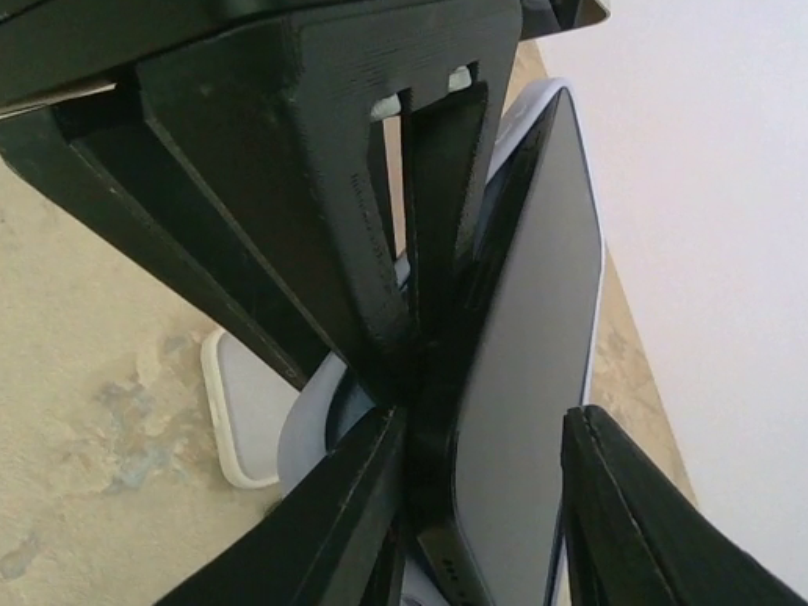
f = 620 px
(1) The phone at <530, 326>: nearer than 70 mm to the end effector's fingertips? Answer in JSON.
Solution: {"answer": true}
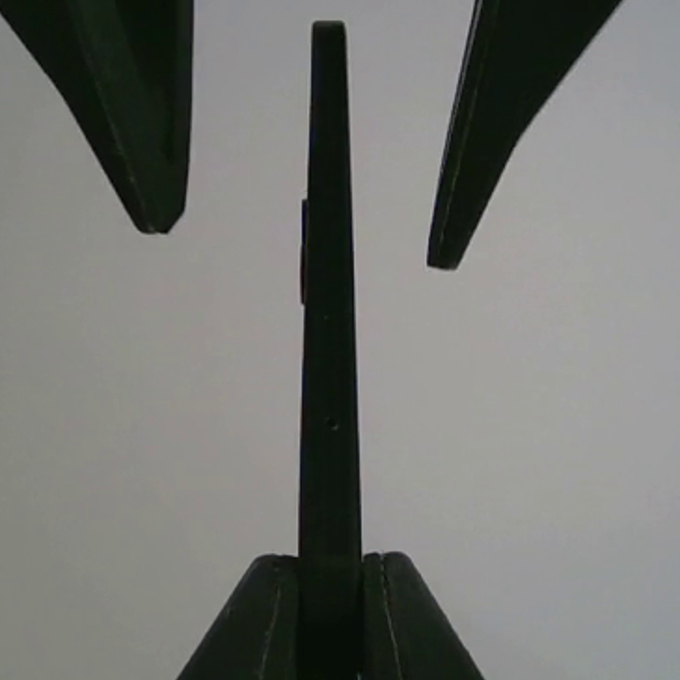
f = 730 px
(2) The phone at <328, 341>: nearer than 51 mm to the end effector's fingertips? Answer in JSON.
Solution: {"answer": true}
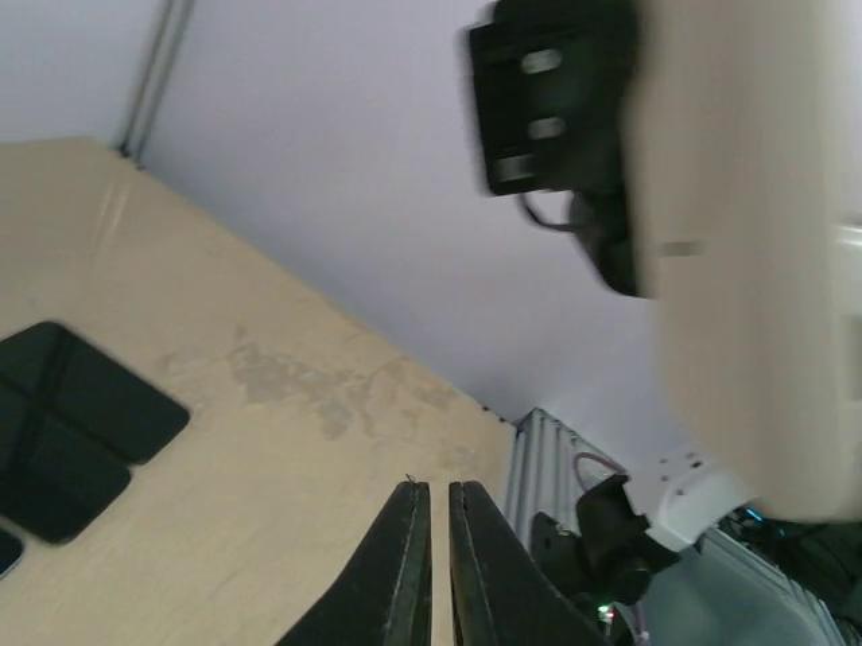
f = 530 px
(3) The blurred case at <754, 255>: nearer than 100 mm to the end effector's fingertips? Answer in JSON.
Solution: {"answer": true}
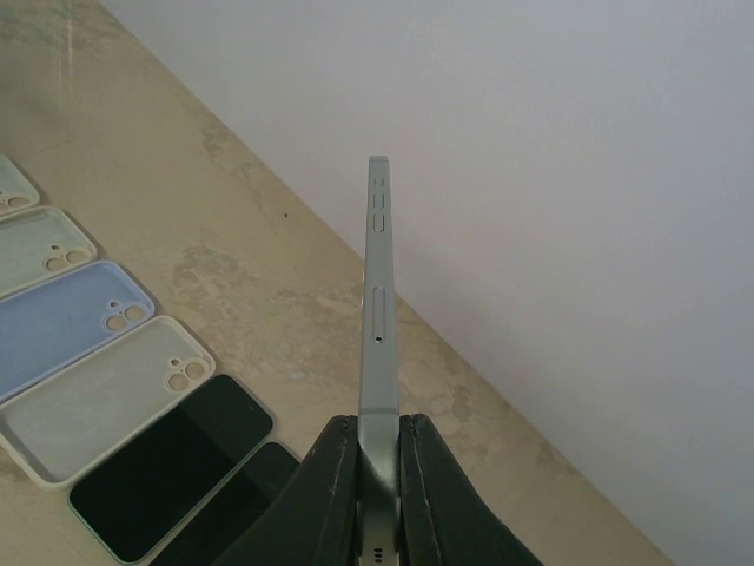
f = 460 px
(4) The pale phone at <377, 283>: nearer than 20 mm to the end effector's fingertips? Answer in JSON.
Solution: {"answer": false}
